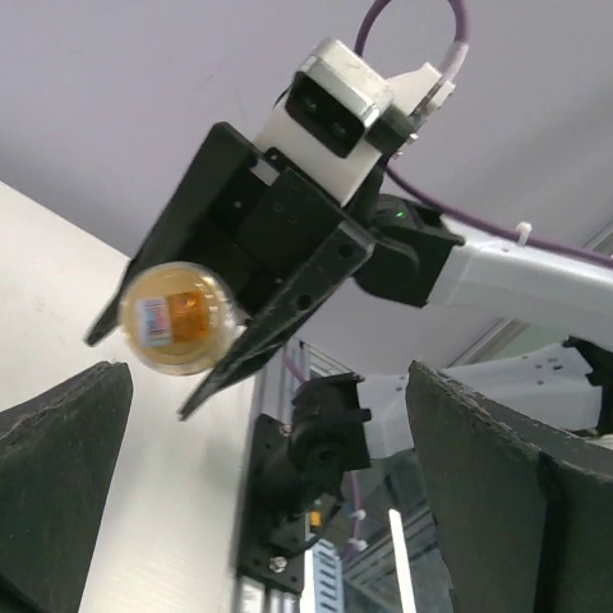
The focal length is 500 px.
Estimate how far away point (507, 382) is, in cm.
42.1
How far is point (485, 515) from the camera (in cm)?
9.2
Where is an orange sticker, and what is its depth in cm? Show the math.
Pixel: (189, 312)
Edge pixels: (185, 292), (193, 341)
Size in the image = sqrt((193 - 185)^2 + (341 - 292)^2) = 50 px
Real size: about 1.9 cm
Distance = focal length * real size / size in the image = 500 * 1.9 / 50 = 19.0 cm
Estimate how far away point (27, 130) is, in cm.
64.9
